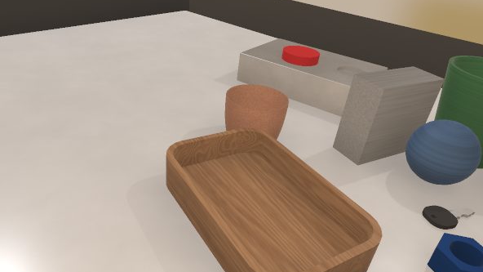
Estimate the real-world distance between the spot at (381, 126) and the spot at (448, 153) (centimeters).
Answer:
6
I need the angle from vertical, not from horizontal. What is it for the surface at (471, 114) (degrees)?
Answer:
9
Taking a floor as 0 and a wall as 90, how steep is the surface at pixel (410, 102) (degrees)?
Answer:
90
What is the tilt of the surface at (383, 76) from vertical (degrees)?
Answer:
90
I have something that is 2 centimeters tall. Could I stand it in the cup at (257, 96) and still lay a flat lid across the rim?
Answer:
yep
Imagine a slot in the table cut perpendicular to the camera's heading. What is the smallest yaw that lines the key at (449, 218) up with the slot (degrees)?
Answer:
18
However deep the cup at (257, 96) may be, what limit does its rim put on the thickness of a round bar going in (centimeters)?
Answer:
6
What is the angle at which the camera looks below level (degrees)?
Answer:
30
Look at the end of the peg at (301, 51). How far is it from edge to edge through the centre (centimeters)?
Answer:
5
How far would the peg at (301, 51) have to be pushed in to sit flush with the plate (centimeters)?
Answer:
1
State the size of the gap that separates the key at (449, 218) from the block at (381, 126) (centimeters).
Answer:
7
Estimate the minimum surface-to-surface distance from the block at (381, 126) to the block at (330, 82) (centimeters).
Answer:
4
